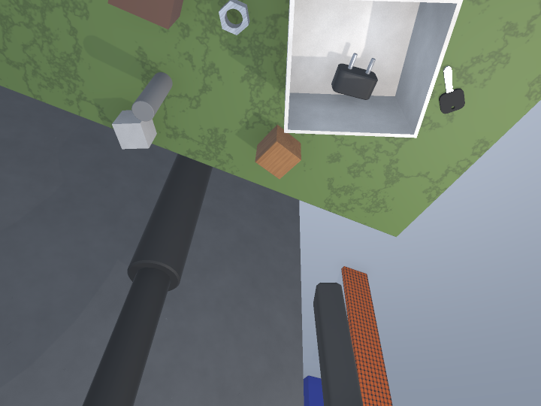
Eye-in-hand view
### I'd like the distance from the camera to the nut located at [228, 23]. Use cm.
33.6 centimetres

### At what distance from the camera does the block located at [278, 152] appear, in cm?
39.7 centimetres

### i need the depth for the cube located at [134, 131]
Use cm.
39.4 centimetres

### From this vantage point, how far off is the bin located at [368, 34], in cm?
34.3 centimetres

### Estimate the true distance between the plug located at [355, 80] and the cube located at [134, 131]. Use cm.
24.5 centimetres

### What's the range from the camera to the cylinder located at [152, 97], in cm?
34.0 centimetres

